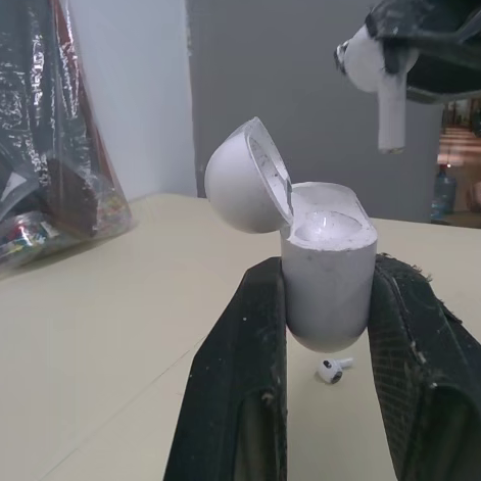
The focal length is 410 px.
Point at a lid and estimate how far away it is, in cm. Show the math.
Position in the image: (247, 184)
Opposite edges: (226, 140), (271, 231)
Span in pixels = sqrt((271 - 226)^2 + (231 - 140)^2) = 102 px
True span: about 2.0 cm
Depth = focal length * true span / span in pixels = 410 * 2.0 / 102 = 8.0 cm
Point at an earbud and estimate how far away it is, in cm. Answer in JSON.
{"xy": [331, 368], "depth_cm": 24.6}
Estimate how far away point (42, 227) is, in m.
0.48
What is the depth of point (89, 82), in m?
0.64
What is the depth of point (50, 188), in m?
0.49
